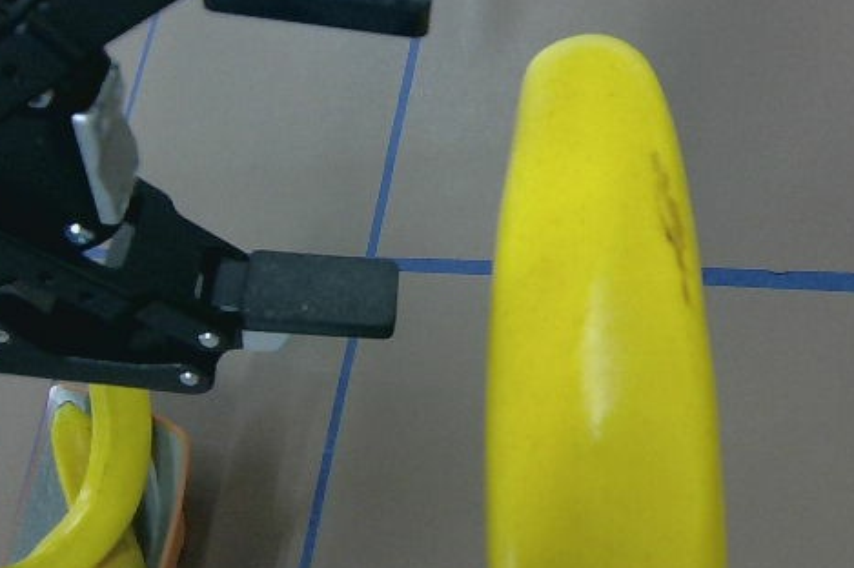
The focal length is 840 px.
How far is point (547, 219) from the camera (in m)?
0.146
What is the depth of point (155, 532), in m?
0.599
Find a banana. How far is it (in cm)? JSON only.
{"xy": [605, 503], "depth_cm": 12.6}
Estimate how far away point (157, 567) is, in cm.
58.7
